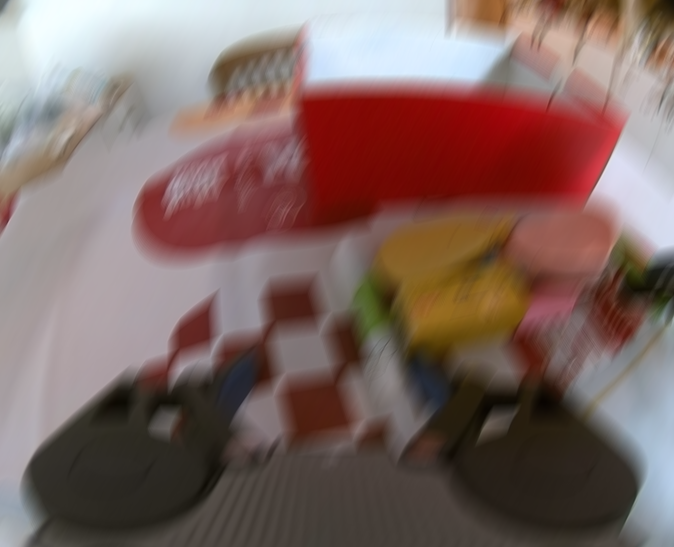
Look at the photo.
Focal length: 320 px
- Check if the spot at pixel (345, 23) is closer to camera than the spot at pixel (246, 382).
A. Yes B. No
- B.
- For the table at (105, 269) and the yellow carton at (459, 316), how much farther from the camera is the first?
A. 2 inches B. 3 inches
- B.
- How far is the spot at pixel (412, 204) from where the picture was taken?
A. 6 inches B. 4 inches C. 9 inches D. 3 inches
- C.
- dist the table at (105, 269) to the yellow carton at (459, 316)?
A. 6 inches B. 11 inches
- B.
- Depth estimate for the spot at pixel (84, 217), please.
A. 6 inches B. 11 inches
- B.
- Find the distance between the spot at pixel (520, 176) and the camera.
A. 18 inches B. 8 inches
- B.
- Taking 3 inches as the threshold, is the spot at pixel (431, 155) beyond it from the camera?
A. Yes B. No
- A.
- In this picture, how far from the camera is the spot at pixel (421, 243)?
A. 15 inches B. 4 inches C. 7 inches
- C.
